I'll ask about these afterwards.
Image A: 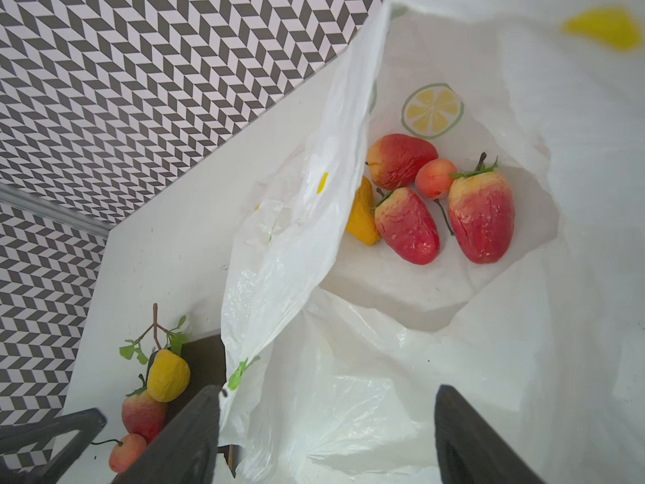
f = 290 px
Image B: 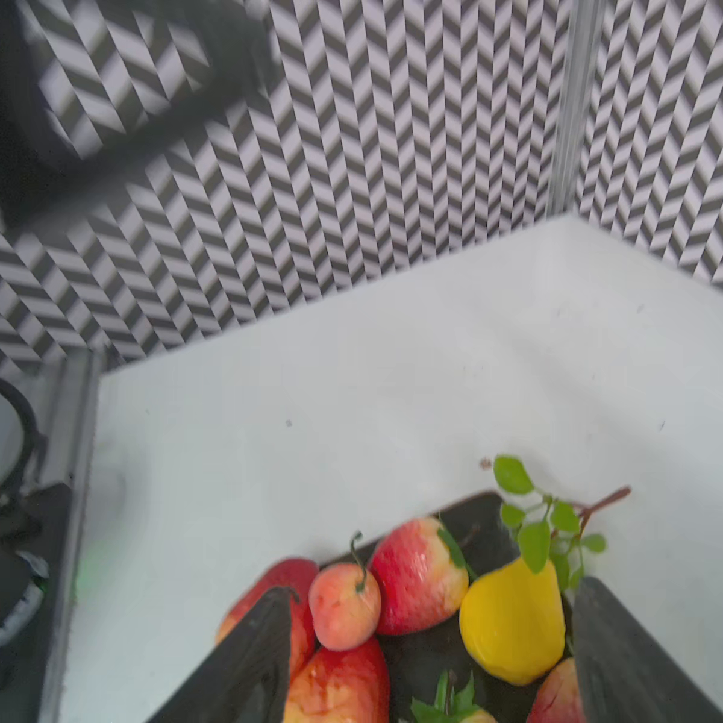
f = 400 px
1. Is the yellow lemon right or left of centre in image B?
right
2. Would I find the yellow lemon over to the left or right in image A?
left
